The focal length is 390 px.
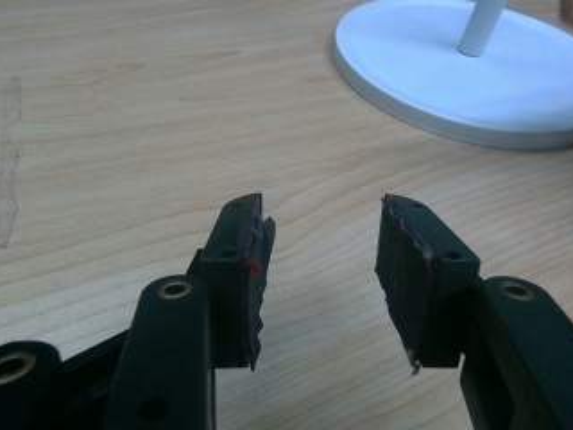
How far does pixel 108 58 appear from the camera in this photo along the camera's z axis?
28.4cm

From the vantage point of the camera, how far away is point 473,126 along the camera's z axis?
0.771 ft

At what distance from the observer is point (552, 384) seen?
0.050 m

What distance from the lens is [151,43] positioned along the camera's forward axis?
30.1 cm

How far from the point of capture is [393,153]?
23.1 cm

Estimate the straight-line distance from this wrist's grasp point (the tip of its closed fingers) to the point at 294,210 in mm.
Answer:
86

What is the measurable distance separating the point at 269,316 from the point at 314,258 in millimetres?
35

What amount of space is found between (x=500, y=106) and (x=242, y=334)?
0.807 ft

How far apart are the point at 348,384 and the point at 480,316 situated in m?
0.087

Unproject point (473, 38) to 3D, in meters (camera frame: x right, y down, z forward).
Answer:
(0.139, -0.131, 0.287)

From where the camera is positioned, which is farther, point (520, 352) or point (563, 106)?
point (563, 106)

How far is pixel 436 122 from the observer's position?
0.241 m

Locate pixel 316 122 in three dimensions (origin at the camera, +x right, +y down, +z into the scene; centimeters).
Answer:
(1.9, -5.8, 24.7)

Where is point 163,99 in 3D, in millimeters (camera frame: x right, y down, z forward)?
(-80, -76, 254)

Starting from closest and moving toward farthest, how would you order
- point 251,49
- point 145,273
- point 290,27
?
point 145,273 → point 251,49 → point 290,27

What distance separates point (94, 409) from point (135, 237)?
0.127 meters

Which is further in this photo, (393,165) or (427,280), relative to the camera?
(393,165)

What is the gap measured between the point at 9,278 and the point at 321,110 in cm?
19.3

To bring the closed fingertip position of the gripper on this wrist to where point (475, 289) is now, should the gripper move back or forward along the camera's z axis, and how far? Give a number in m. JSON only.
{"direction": "back", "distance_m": 0.038}

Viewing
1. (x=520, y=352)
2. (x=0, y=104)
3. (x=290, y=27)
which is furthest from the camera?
(x=290, y=27)

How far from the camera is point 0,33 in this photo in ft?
0.984

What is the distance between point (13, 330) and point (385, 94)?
234mm

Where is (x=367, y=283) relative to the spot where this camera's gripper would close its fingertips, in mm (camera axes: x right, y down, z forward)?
(26, 28, 60)

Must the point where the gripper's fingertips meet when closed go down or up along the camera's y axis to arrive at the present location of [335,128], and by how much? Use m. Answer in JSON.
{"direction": "up", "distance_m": 0.057}

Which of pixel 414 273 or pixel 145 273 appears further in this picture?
pixel 145 273

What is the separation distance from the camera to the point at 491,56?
0.297 m

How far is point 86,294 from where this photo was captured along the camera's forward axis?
16.1 centimetres
